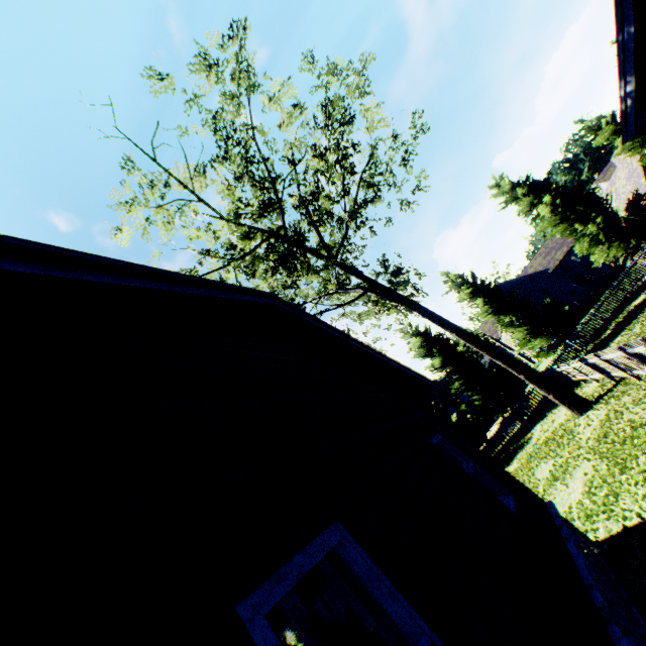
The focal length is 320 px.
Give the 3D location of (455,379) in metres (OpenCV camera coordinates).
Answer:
(11.06, 4.67, 26.91)

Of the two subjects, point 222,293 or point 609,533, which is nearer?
point 222,293

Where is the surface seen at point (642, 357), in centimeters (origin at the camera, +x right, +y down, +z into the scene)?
(871, 95, 880)

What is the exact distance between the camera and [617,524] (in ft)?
21.4

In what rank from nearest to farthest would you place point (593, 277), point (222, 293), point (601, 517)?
point (222, 293)
point (601, 517)
point (593, 277)

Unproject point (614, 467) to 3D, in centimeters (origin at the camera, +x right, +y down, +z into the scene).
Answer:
(729, 363, 809)

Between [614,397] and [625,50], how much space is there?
417 inches

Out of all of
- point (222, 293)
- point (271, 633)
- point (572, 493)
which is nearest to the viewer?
point (271, 633)

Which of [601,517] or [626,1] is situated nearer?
[626,1]

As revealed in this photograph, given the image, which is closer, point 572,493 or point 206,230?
point 572,493

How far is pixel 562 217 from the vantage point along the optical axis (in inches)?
1062

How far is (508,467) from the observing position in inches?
731

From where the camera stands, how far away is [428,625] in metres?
1.94

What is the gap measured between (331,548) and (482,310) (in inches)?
1177

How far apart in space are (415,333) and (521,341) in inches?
340

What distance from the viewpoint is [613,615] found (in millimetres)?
3525

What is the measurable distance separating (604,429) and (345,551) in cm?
1207

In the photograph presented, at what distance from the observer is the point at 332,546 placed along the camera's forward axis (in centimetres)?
202

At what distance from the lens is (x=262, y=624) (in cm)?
137

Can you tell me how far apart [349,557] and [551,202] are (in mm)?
33198

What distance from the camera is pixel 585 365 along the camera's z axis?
13.2 meters

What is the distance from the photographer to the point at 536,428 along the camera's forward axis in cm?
1934

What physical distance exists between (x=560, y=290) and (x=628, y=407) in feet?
145
